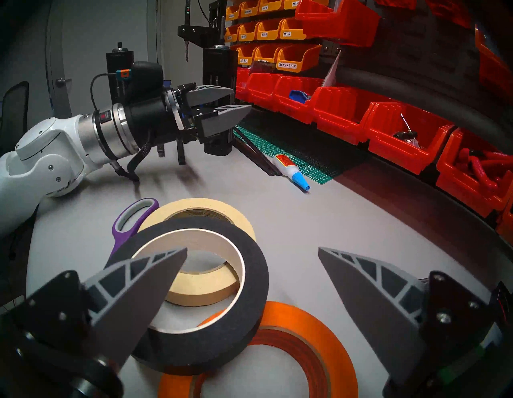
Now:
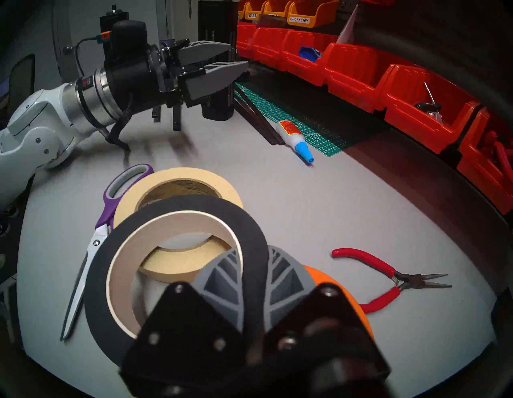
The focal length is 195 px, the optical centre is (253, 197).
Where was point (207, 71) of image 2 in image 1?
[219, 113]
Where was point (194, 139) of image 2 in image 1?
[200, 172]
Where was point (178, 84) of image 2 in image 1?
[194, 123]
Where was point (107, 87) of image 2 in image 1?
[125, 122]
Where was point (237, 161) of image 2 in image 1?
[241, 190]
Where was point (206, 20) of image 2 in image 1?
[211, 66]
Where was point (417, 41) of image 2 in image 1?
[393, 77]
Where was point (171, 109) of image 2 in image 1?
[176, 145]
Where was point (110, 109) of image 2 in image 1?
[127, 142]
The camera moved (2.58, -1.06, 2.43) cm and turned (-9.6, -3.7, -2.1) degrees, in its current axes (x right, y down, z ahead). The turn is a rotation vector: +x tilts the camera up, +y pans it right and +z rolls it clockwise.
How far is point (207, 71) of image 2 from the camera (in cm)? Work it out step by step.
Same point in image 1: (219, 113)
Lens distortion: too large to triangulate
Estimated depth ≈ 20.0 cm
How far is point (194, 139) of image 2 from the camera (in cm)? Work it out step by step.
Same point in image 1: (200, 172)
Lens distortion: small
With the camera's turn undone = (200, 172) rotated by (9.6, 3.7, 2.1) degrees = (213, 137)
Disparity in x = 213 - 194 = 19 px
Pixels from centre = 213 - 253 = -40 px
Depth = (focal length * move right - pixels from centre * move ahead) / disparity = (195 * 2.58 - (-40) * 2.43) / 19 = (503.1 - (-97.2)) / 19 = 600.3 / 19 = 31.6 cm
